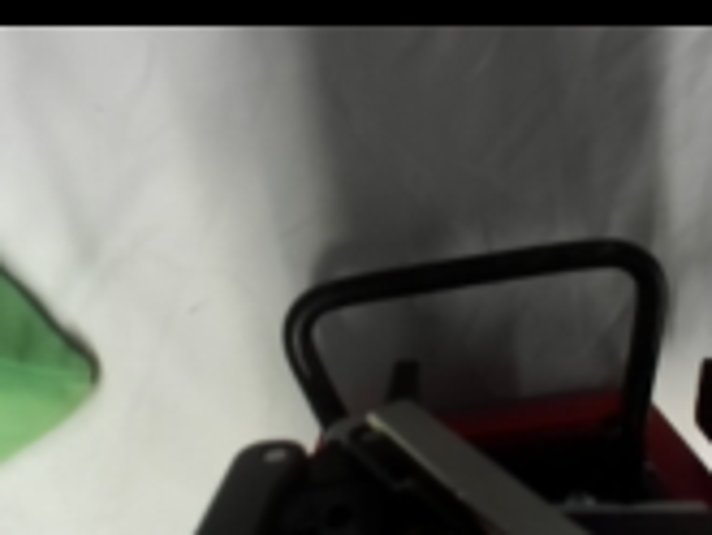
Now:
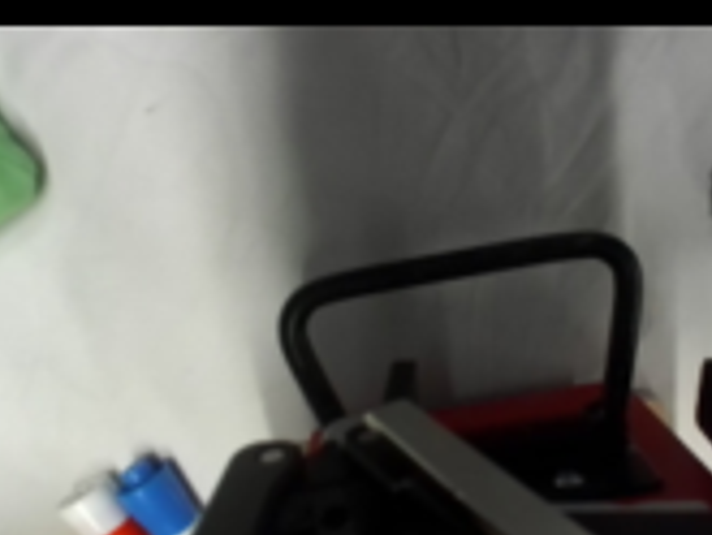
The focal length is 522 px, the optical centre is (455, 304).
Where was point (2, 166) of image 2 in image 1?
[62, 383]
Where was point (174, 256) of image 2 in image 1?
[221, 432]
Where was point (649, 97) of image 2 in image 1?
[682, 278]
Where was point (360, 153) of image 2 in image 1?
[395, 339]
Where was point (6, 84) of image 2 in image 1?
[59, 295]
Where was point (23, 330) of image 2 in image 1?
[85, 495]
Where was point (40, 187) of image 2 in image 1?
[95, 380]
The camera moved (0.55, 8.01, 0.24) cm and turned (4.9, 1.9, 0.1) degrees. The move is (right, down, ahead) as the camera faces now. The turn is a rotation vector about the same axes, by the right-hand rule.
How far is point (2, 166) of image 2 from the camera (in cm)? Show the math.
Same point in image 1: (62, 383)
Lens distortion: small
Without the rotation = (62, 383) rotated by (-4.9, -1.9, -0.1) degrees = (27, 433)
Parallax in y = 433 − 166 = 267 px
Pixels from centre = 433 − 304 = 129 px
Depth = (focal length × move down − pixels from centre × move ahead) ÷ parallax = (522 × 8.01 − 129 × 0.24) ÷ 267 = (4181.22 − 30.96) ÷ 267 = 4150.26 ÷ 267 = 15.5 cm
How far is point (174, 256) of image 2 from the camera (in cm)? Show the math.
Same point in image 1: (221, 432)
Lens distortion: small
Without the rotation = (221, 432) rotated by (-4.9, -1.9, -0.1) degrees = (194, 483)
Parallax in y = 483 − 256 = 227 px
Pixels from centre = 483 − 304 = 179 px
Depth = (focal length × move down − pixels from centre × move ahead) ÷ parallax = (522 × 8.01 − 179 × 0.24) ÷ 227 = (4181.22 − 42.96) ÷ 227 = 4138.26 ÷ 227 = 18.2 cm
